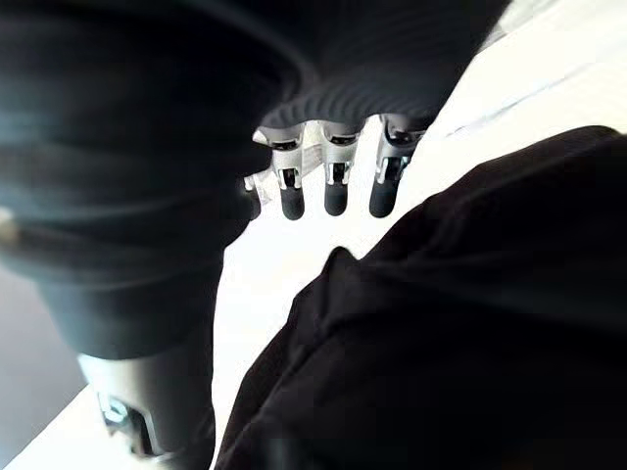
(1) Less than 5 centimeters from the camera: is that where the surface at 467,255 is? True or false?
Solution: false
